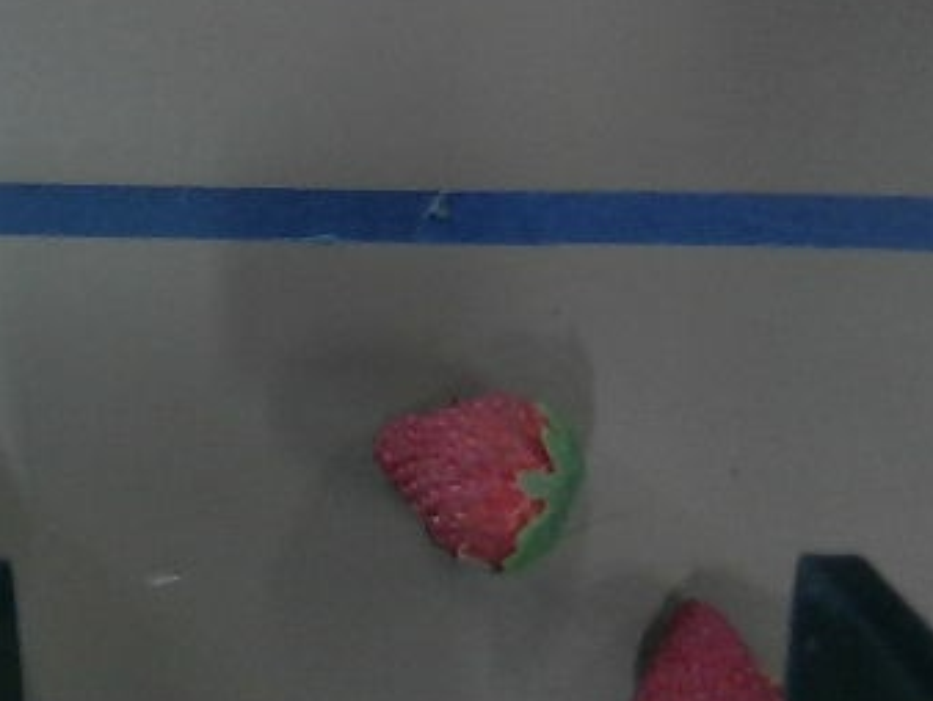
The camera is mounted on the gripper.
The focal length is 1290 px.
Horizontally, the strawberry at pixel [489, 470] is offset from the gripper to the right.
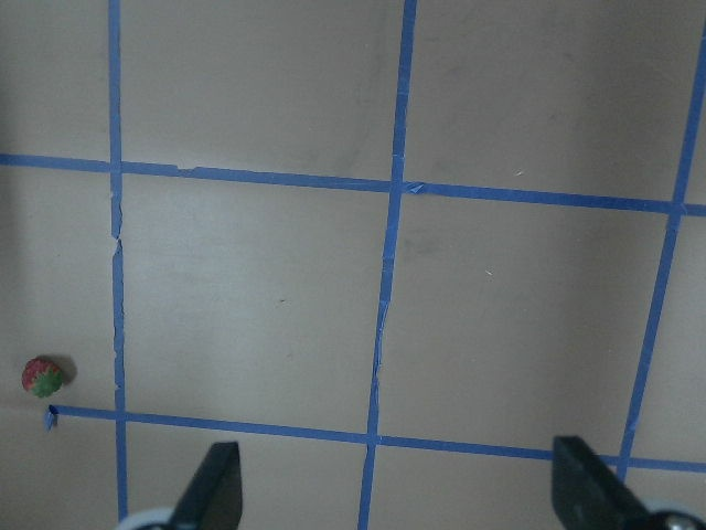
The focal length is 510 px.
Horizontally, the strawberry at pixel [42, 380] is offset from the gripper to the left.
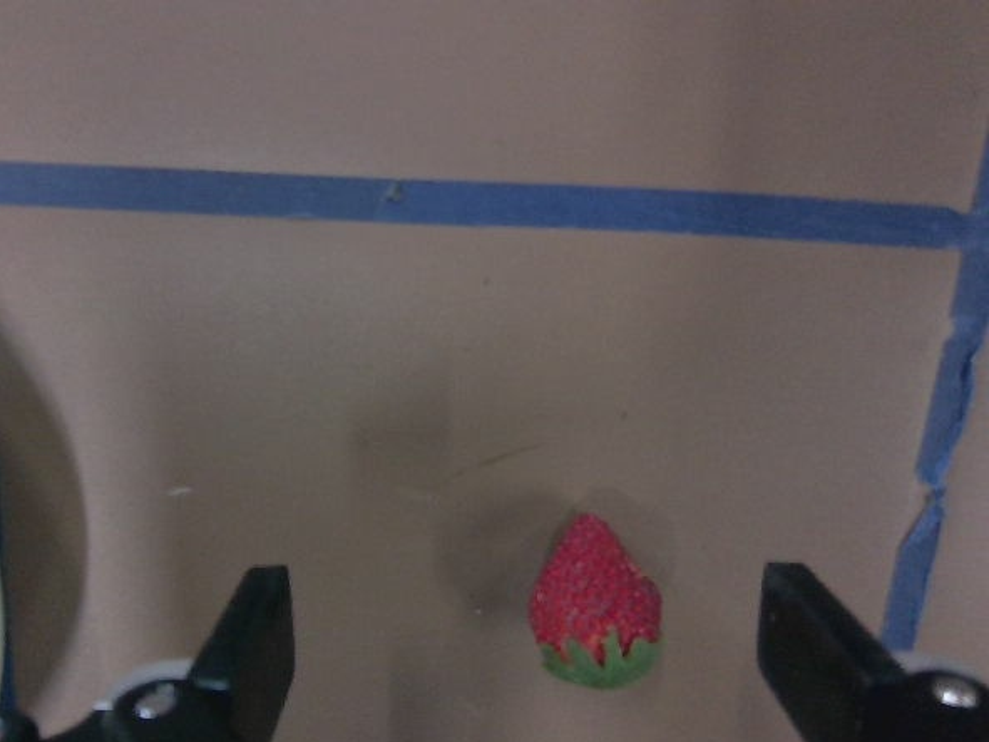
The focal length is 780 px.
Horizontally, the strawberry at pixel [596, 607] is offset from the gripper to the right.
